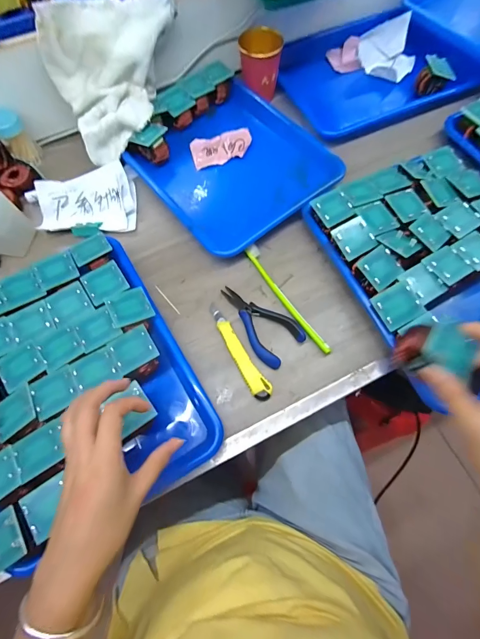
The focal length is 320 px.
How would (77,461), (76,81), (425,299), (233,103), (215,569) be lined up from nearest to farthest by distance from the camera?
1. (77,461)
2. (215,569)
3. (425,299)
4. (76,81)
5. (233,103)

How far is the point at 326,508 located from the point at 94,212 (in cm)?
54.3

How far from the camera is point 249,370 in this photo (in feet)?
1.272

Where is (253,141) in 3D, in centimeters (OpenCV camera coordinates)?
(2.3, -29.8, 53.8)

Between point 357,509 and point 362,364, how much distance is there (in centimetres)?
19.4

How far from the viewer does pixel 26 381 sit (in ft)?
1.159

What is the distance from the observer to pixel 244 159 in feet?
1.738

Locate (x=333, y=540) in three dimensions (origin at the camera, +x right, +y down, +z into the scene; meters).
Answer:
(0.120, 0.283, 0.398)

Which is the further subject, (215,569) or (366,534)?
(366,534)

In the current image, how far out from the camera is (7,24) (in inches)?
26.24

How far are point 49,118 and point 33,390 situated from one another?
49.5 cm

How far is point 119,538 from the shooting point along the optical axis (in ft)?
0.769

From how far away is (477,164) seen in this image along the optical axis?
0.505 meters

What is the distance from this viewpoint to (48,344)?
1.217ft

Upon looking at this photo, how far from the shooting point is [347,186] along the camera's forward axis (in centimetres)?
44.4

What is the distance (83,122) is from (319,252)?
1.363 ft

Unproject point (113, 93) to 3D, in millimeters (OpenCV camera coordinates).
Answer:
(-187, -337, 481)

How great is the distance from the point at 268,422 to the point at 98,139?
0.492 m

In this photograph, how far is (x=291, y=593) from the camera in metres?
0.303

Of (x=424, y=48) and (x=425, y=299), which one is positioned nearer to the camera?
(x=425, y=299)

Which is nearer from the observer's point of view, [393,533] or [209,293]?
[209,293]

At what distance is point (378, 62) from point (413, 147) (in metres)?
0.202

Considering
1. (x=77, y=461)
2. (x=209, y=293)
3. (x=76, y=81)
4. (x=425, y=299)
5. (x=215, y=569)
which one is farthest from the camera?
(x=76, y=81)
